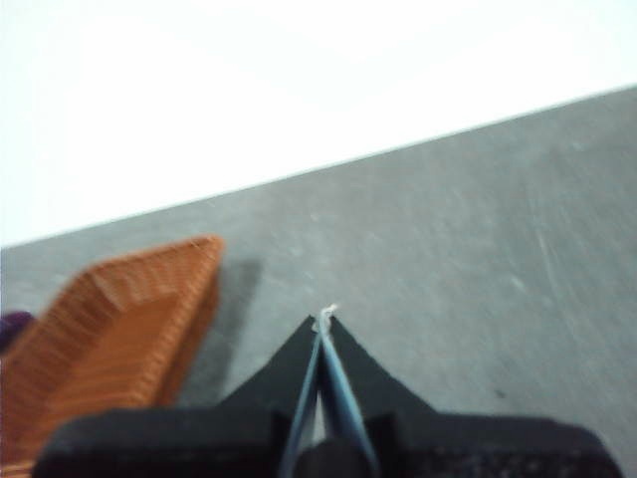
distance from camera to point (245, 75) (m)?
0.713 m
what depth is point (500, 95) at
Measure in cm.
70.3 cm
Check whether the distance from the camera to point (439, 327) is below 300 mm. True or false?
false
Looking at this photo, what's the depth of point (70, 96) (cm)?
74.9 cm
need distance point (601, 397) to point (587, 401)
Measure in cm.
0.9 cm
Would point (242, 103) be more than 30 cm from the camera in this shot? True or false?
true
